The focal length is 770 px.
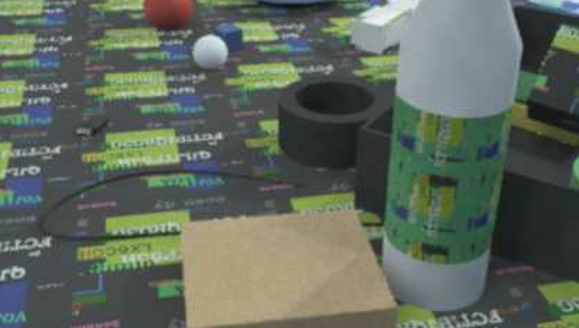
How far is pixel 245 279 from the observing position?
20.67 inches

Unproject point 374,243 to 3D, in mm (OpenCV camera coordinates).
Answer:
(68, 63, 609)

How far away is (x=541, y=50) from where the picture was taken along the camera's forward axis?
914 mm

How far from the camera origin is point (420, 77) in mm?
466

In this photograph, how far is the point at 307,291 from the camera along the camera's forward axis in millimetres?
514

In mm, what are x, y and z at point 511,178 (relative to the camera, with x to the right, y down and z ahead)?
(163, 11, 561)

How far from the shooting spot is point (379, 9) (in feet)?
3.295

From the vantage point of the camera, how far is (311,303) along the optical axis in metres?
0.504

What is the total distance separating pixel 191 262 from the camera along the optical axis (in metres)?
0.541

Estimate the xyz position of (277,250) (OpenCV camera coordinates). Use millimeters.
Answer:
(-8, 62, 553)

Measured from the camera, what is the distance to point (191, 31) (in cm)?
102.9

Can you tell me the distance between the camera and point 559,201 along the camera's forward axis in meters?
0.548
